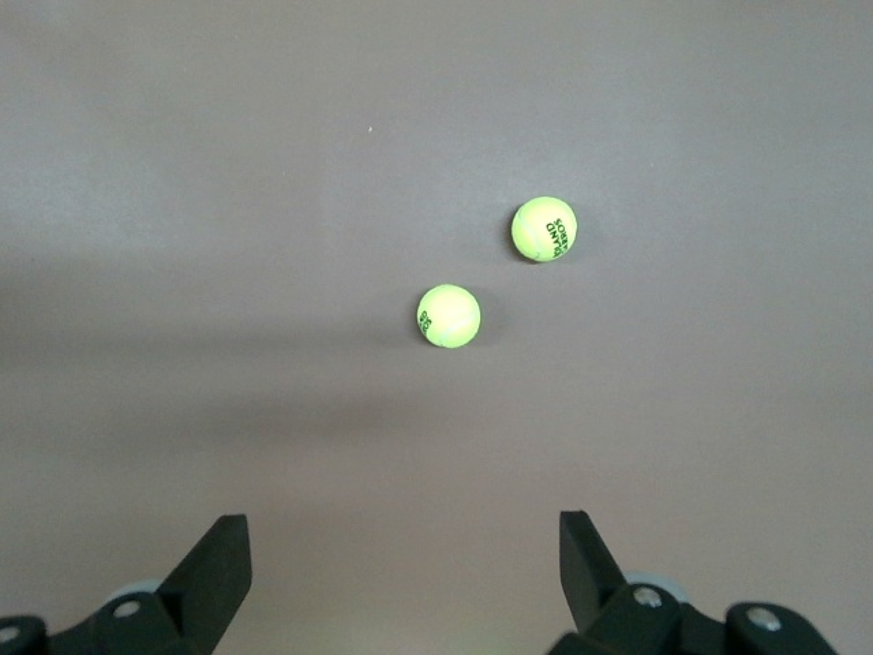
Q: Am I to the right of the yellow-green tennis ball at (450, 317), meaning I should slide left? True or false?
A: False
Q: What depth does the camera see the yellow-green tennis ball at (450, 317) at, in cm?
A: 55.0 centimeters
